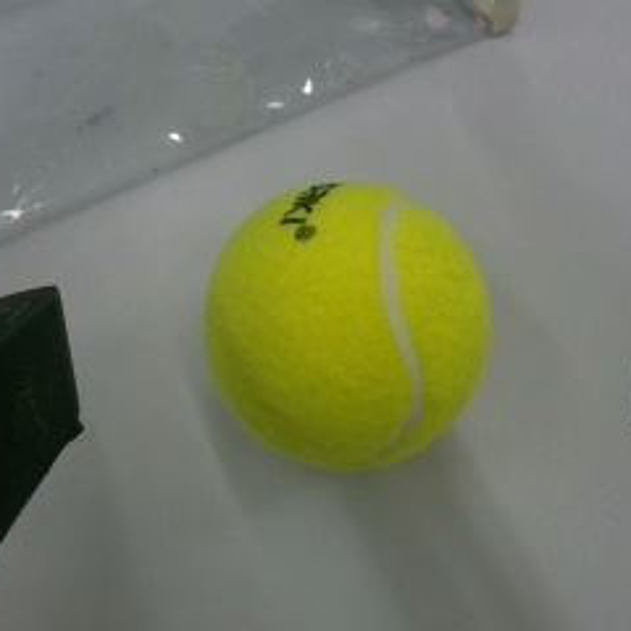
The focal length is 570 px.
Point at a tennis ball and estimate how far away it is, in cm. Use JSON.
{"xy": [348, 327], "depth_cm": 10.7}
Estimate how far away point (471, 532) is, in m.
0.15
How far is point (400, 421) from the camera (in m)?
0.11
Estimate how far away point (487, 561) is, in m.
0.14
